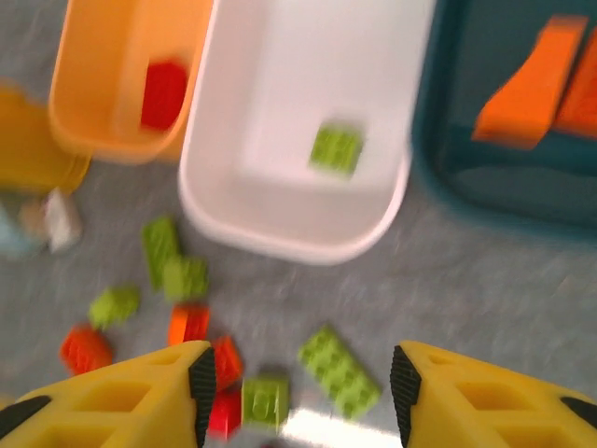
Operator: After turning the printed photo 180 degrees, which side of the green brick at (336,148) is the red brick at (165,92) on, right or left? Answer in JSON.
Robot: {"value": "right"}
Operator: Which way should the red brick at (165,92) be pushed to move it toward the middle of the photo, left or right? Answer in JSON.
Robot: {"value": "right"}
